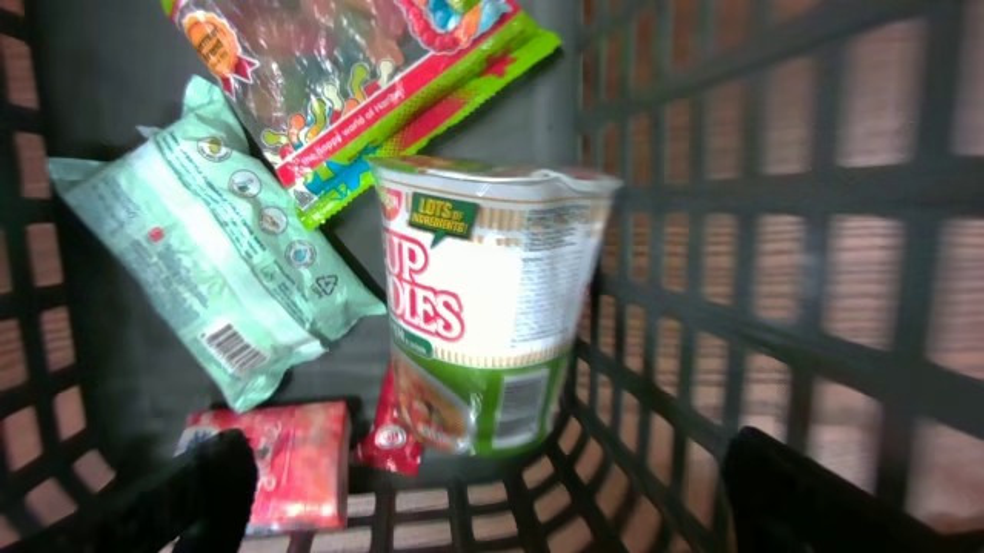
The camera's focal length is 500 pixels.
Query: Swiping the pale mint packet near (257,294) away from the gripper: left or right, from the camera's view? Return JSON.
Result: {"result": "left"}
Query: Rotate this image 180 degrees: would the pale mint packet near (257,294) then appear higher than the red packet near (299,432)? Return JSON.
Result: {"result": "no"}
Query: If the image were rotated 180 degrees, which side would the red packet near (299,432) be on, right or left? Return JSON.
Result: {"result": "right"}
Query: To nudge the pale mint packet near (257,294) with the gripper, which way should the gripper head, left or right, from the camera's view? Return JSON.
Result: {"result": "left"}
